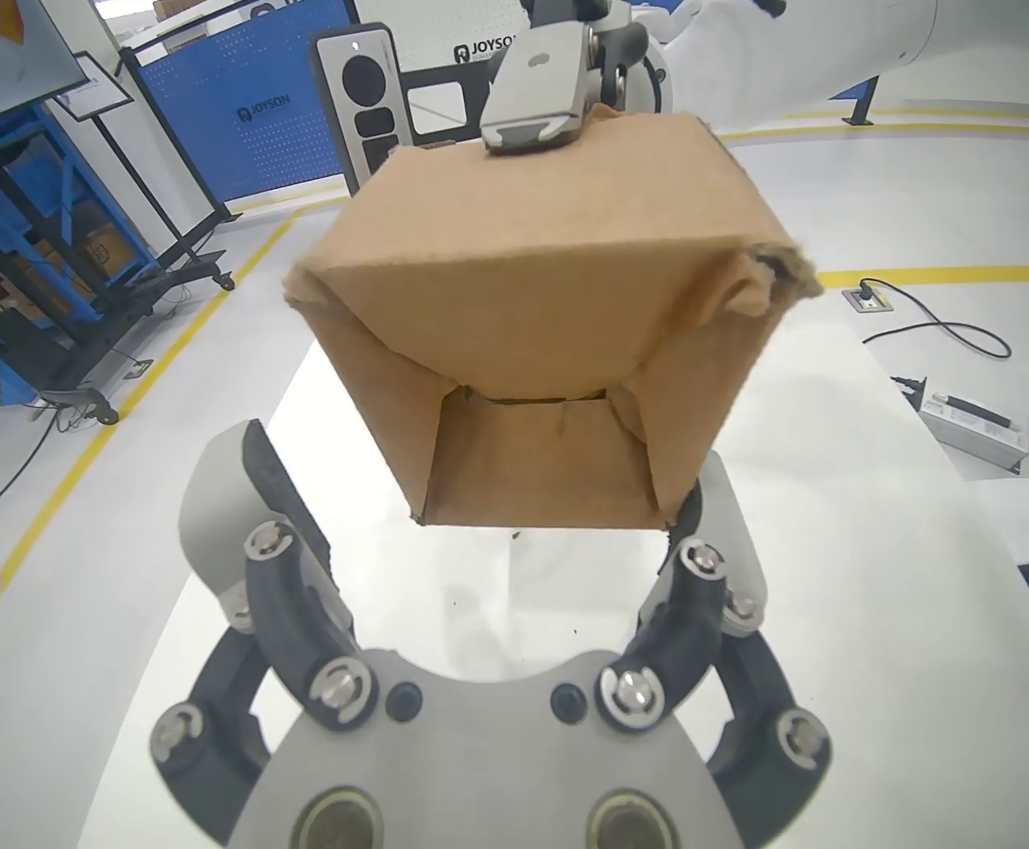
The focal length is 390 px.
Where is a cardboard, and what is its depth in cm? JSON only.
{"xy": [544, 337], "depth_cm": 6.9}
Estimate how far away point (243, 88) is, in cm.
215.2
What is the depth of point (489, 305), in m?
0.062
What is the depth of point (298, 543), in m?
0.072
